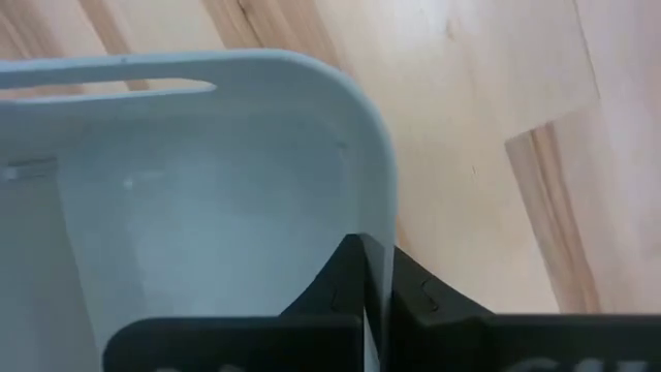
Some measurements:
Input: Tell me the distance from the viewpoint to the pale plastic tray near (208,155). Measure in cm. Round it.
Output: The pale plastic tray near (208,155) sits about 14 cm away.
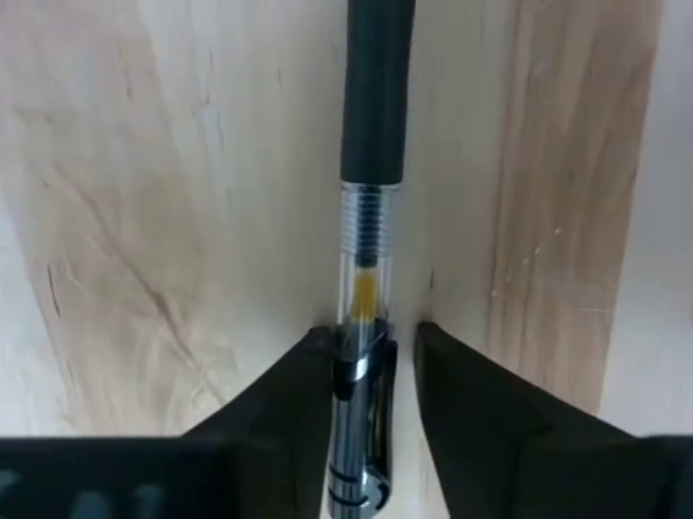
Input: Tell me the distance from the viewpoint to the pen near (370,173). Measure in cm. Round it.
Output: The pen near (370,173) sits about 8 cm away.
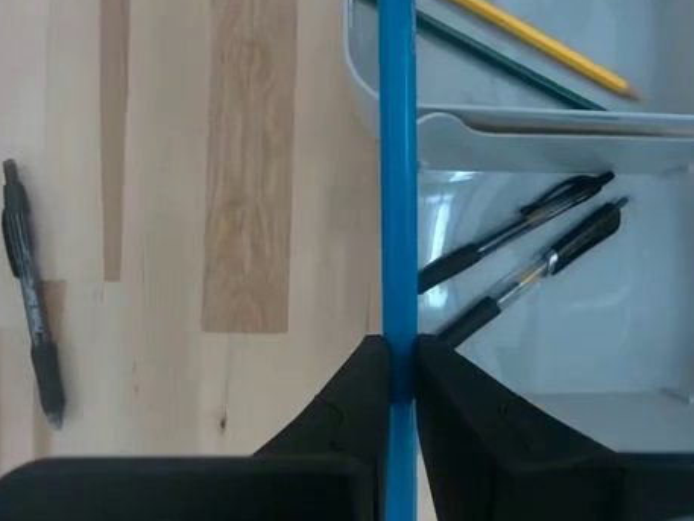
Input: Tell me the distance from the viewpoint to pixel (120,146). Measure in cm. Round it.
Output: Pixel (120,146) sits about 27 cm away.
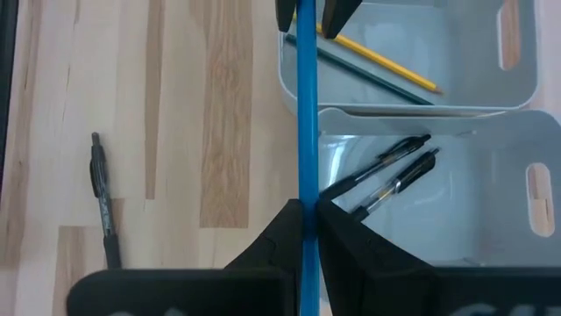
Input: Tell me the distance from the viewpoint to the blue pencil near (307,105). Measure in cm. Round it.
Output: The blue pencil near (307,105) sits about 11 cm away.
